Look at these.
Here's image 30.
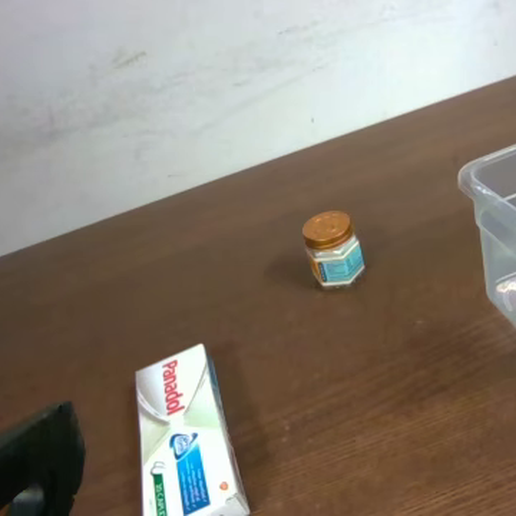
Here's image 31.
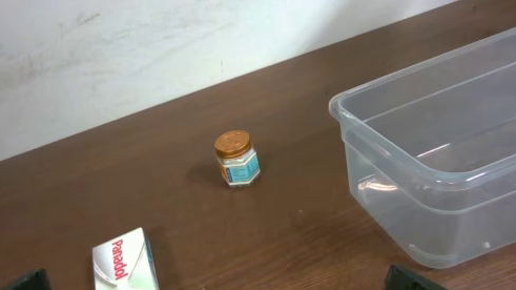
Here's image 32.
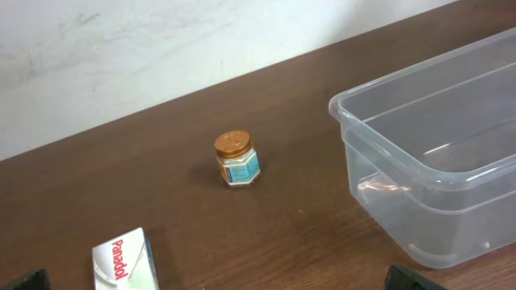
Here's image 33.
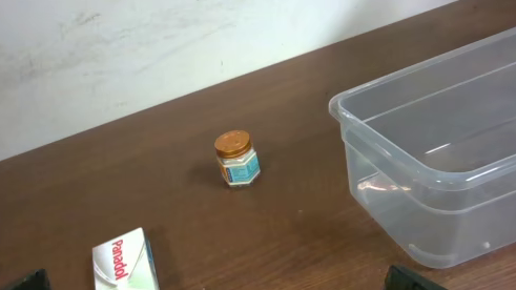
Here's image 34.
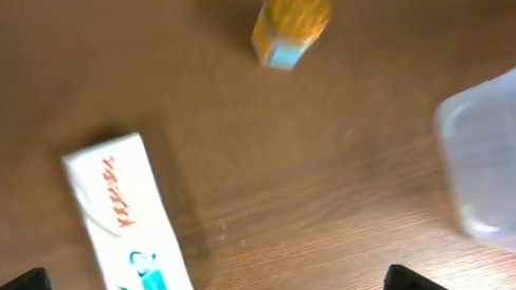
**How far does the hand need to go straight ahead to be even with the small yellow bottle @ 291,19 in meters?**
0.156 metres or so.

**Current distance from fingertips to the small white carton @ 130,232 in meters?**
approx 0.131 metres

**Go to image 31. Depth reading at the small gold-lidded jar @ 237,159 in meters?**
Approximately 0.362 metres.

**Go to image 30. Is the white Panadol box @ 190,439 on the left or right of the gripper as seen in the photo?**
Left, judging by the image.

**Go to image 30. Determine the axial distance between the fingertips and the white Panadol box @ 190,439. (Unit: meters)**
Approx. 0.122 metres.

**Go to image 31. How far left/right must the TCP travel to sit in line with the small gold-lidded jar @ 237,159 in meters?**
It comes to 0.017 metres to the right.

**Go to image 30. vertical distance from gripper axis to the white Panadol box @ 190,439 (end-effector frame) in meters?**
Offset is 0.137 metres down.

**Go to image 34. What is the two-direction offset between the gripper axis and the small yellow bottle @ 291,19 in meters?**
Move 0.044 metres to the right and 0.060 metres up.

